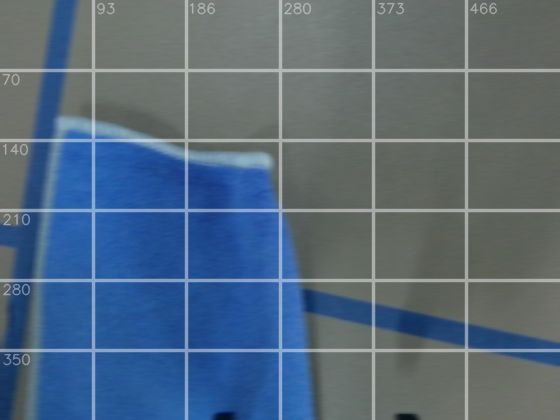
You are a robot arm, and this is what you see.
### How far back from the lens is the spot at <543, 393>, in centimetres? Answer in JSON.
{"answer_cm": 17.3}

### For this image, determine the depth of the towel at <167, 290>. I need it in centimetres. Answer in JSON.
{"answer_cm": 16.7}

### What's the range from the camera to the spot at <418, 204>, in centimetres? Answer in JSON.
{"answer_cm": 17.1}

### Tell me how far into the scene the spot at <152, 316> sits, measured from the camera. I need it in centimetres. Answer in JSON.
{"answer_cm": 16.8}

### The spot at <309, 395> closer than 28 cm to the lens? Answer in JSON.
{"answer": true}

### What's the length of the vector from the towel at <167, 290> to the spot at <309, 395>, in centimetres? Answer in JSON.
{"answer_cm": 7.1}

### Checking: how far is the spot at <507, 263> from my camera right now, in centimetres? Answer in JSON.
{"answer_cm": 17.0}

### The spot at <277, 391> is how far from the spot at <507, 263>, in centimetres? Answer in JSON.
{"answer_cm": 10.9}

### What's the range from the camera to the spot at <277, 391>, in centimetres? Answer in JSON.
{"answer_cm": 15.5}

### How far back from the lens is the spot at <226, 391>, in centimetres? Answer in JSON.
{"answer_cm": 16.5}

